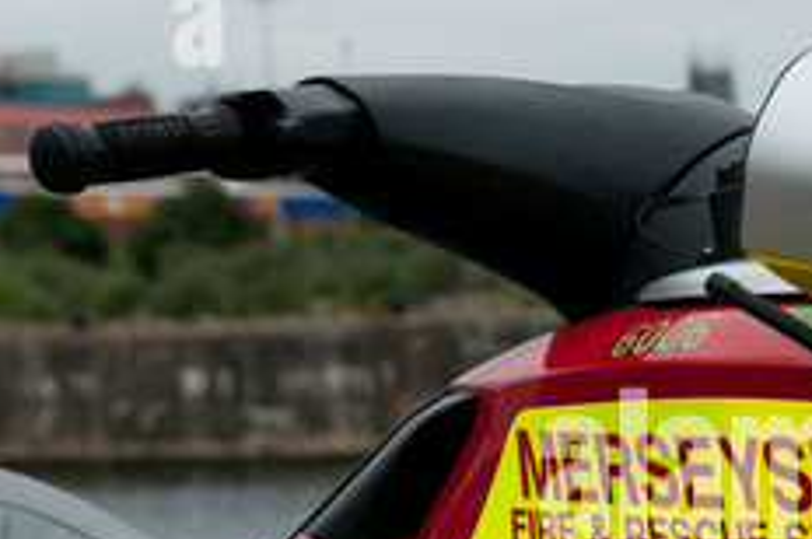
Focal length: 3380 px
So how far away from us is the handlebar @ (201, 141) in this picture, in feet? Number only.
Answer:
6.7
Is the camera more than 5ft away from the black handlebar grip? Reply YES or NO.
Answer:
YES
What distance separates the spot at (523, 516) from the camera, in feet? Number only.
Answer:
6.7
From where this photo was taken, how far away is the spot at (442, 218), in feet? Number only.
Answer:
7.1
